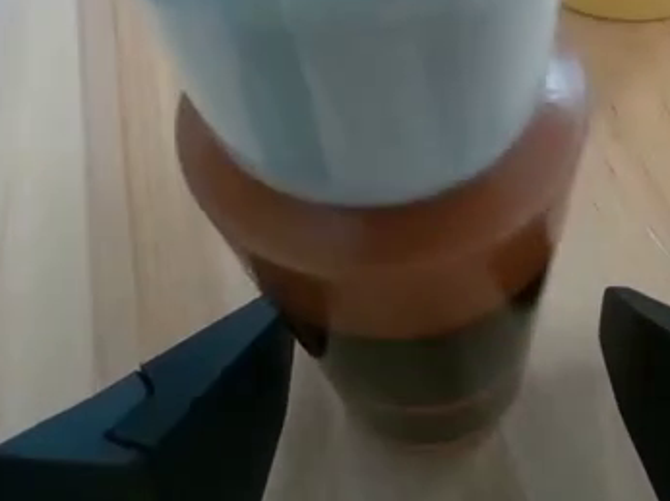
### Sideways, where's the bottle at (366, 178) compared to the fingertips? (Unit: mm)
left 13 mm

